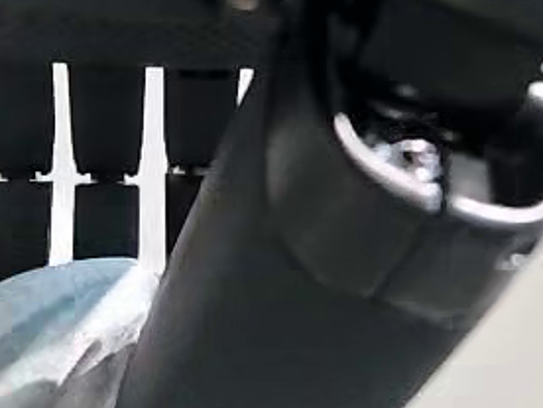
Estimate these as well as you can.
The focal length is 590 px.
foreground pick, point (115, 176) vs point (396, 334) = point (396, 334)
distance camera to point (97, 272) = 6 inches
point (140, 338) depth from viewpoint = 3 inches
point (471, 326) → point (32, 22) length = 2 inches
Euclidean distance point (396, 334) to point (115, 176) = 4 inches
